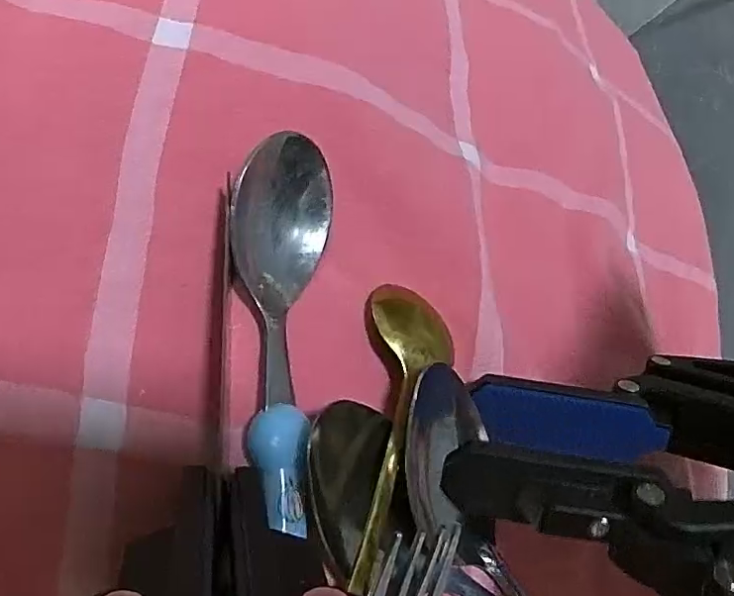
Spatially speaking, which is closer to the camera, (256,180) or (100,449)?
(100,449)

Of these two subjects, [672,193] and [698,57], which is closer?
[672,193]

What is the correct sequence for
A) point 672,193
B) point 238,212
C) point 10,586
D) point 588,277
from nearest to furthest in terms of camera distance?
point 10,586 → point 238,212 → point 588,277 → point 672,193

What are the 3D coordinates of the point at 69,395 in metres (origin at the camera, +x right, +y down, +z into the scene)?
(-0.056, 0.019, 0.105)

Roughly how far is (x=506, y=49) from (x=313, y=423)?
7.34 inches

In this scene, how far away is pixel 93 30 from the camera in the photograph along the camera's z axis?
13.3 cm

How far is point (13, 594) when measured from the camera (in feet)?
0.29

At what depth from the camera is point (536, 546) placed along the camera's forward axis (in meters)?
0.16

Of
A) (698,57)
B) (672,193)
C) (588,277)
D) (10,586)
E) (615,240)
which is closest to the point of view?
(10,586)

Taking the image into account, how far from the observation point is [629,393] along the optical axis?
0.540ft

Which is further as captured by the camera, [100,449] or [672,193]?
[672,193]

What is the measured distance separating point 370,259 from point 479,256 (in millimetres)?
43

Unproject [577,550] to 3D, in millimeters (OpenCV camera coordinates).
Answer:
(71, 77, 174)

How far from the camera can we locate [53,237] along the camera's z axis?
0.11 m

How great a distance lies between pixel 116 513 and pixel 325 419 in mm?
48

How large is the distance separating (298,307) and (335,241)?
0.02 meters

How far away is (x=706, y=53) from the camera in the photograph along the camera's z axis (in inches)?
27.94

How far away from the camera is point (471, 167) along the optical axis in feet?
0.65

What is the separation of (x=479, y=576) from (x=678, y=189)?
25.8 centimetres

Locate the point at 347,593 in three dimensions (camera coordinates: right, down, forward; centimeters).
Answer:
(-0.1, 4.1, 7.9)

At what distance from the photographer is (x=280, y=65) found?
161 millimetres

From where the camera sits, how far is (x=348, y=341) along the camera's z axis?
147 millimetres
